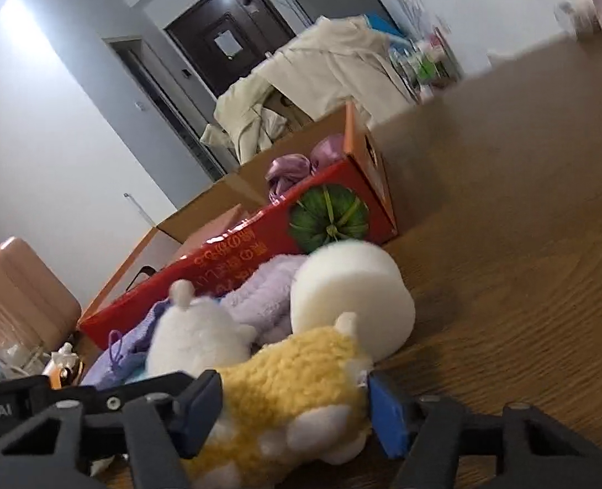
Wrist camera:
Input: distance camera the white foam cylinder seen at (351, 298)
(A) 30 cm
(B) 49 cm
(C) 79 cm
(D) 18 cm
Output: D
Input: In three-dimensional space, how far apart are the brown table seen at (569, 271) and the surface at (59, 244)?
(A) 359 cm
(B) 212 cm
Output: A
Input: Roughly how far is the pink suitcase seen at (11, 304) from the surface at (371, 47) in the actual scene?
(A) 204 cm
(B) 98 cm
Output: B
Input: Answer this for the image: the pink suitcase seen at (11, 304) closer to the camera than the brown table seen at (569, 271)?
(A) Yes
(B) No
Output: B
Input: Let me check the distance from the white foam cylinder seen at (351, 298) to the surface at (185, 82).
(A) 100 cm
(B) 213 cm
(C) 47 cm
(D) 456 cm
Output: D
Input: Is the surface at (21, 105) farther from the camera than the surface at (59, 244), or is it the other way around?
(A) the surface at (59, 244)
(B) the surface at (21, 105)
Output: A
